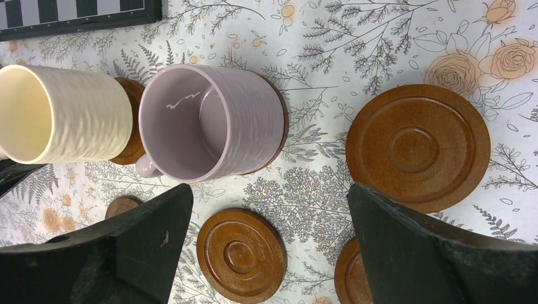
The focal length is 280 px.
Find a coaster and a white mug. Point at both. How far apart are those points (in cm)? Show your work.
Coaster: pixel (417, 144), depth: about 23.1 cm
White mug: pixel (66, 114), depth: about 24.0 cm
Difference in the image plane: about 30.7 cm
Depth difference = 24.0 - 23.1 = 0.9 cm
Straight-line distance = sqrt(difference in the image plane^2 + depth difference^2) = sqrt(30.7^2 + 0.9^2) = 30.7 cm
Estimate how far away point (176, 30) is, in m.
0.311
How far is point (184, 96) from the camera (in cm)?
25.5
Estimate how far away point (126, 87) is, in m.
0.321
